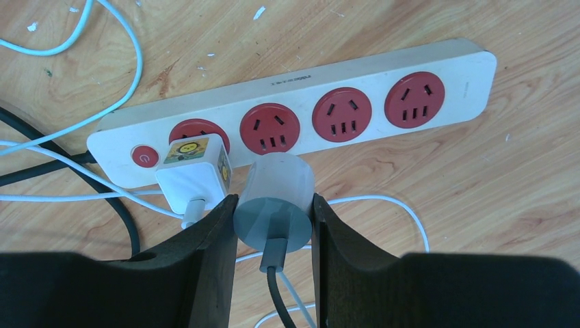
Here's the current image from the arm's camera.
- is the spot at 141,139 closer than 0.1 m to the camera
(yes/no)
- no
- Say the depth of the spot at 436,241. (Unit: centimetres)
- 31.5 cm
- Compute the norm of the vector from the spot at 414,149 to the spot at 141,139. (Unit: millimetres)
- 200 mm
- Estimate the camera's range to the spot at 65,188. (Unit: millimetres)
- 229 mm
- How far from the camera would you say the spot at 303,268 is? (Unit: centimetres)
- 32.2 cm
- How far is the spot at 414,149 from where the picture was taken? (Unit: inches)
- 9.4 in
